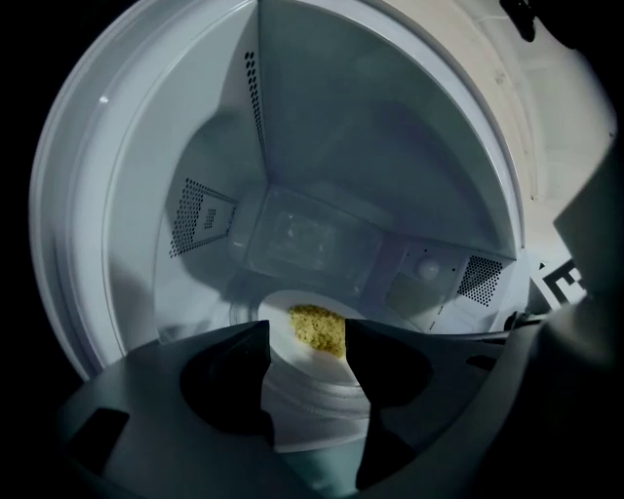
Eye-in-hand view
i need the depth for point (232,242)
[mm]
Along the camera's viewing axis, point (232,242) is 214 millimeters out.

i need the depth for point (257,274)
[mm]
Along the camera's viewing axis, point (257,274) is 271 millimeters out.

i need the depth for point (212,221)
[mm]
Along the camera's viewing axis, point (212,221) is 132 millimeters out.

